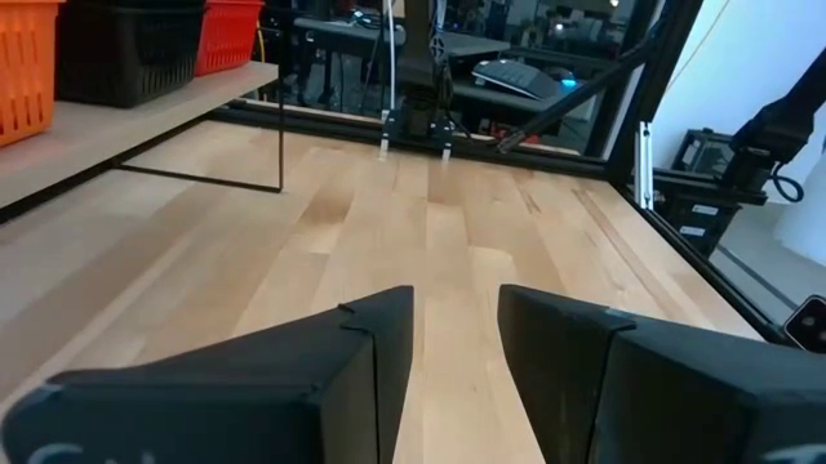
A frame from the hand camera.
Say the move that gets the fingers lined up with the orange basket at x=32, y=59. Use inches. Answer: Left: 6.8 inches, up: 2.6 inches
